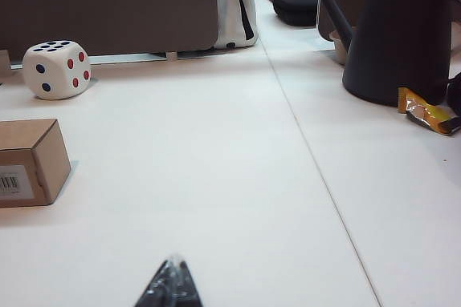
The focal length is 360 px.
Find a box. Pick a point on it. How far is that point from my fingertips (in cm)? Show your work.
Where the fingertips would meet: at (174, 261), depth: about 9.6 cm
Box: at (2, 163), depth: about 34.6 cm
Ahead = object depth - fingertip depth = 34.6 - 9.6 = 25.0 cm
Right of the fingertips: about -18.5 cm
Down from the fingertips: about 0.4 cm
Total distance = sqrt(ahead^2 + right^2 + down^2) = sqrt(25.0^2 + (-18.5)^2 + 0.4^2) = 31.1 cm
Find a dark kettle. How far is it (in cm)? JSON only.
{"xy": [409, 33], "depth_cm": 47.7}
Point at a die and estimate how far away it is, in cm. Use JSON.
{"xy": [57, 70], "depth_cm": 58.2}
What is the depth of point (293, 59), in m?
0.712
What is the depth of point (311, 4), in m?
0.913
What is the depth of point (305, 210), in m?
0.336
